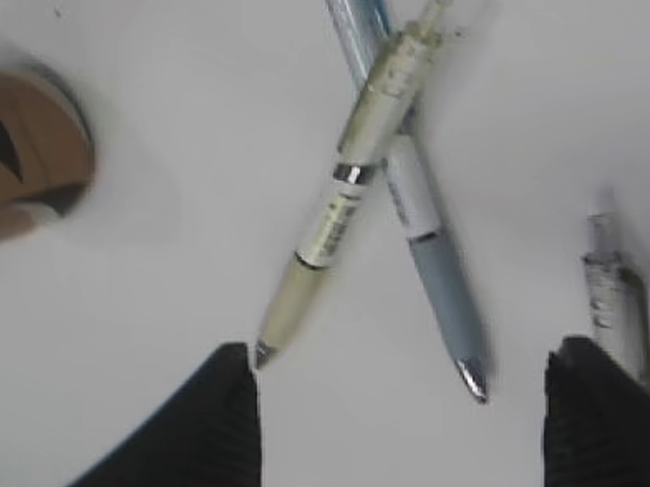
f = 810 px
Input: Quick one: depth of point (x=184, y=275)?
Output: 0.301m
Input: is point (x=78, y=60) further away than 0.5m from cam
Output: No
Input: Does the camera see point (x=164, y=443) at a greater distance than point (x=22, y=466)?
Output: No
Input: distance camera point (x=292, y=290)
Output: 0.266m
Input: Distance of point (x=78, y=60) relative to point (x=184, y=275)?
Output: 0.084m
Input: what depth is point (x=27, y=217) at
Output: 0.277m
